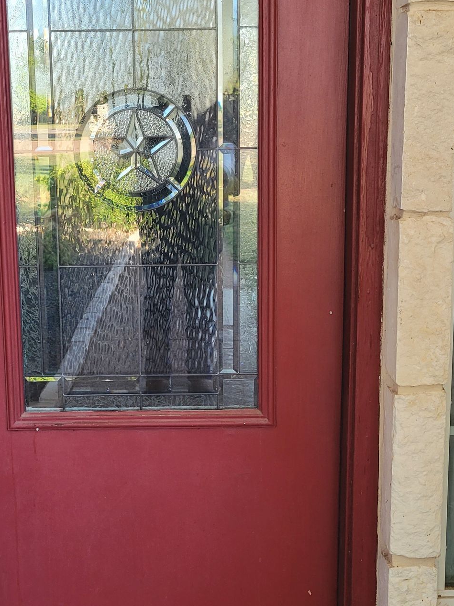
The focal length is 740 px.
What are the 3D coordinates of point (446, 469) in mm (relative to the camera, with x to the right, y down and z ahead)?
(507, 386, 1833)

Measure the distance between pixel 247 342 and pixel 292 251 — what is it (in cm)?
25

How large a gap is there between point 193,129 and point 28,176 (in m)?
0.41

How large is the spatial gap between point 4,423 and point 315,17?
1237mm

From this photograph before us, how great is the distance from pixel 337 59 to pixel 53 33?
67cm

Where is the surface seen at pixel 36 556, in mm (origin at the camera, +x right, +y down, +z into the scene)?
(-496, 653, 1925)

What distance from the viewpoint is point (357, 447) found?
6.06ft

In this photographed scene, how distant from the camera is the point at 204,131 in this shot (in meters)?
1.75

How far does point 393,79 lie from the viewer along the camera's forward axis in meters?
1.65

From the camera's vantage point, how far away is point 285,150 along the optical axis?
5.79 feet

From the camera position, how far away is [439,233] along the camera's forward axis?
166 cm

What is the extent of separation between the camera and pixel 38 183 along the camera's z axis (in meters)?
1.74

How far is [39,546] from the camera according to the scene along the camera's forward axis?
192cm

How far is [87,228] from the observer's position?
1770 millimetres

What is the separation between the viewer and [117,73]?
170cm

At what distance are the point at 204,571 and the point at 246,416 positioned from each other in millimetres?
434

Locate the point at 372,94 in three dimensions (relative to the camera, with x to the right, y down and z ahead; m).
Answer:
(0.32, -0.47, 1.67)

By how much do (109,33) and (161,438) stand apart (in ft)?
3.26
